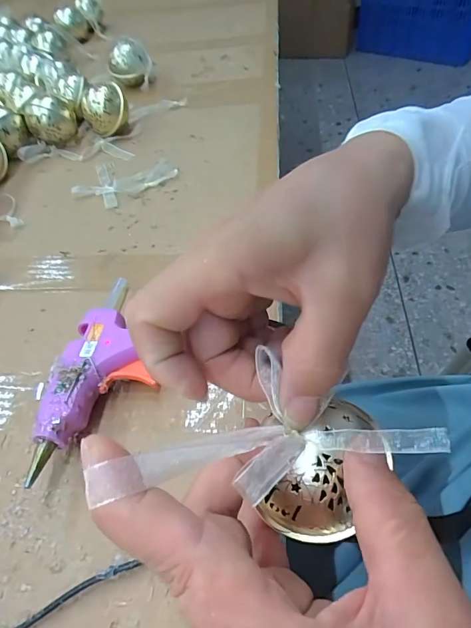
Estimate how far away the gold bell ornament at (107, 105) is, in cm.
48.1
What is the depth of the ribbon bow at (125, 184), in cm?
43.4
